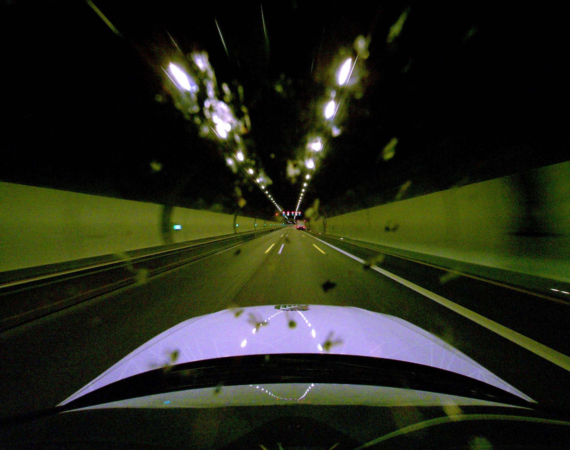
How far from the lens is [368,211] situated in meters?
19.3

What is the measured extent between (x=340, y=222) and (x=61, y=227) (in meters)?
27.6

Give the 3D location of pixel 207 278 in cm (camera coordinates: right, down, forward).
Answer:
(-238, 159, 624)

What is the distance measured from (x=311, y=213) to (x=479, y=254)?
55.0 meters

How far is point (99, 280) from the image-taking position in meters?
4.86

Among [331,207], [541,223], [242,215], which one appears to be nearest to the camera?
[541,223]

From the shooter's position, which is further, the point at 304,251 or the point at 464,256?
the point at 304,251

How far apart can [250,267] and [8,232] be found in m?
8.37

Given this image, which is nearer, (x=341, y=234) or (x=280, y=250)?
(x=280, y=250)

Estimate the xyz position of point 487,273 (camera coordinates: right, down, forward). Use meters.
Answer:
(5.83, 1.44, 6.27)

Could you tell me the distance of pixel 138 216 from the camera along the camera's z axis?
1357 centimetres

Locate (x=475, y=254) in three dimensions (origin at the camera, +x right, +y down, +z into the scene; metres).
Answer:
(6.96, 1.15, 7.94)

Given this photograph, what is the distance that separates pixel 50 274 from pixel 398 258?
13084mm

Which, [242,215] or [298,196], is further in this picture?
[298,196]

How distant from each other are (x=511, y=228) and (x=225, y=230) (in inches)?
1165

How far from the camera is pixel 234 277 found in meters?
6.30

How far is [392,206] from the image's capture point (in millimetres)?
14524

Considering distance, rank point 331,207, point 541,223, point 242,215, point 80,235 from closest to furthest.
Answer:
point 541,223 → point 80,235 → point 331,207 → point 242,215

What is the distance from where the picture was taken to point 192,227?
68.4 feet

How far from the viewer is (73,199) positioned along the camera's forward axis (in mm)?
9458

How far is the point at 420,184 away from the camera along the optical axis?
35.7ft

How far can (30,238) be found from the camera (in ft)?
26.1

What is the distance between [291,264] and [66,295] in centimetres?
606
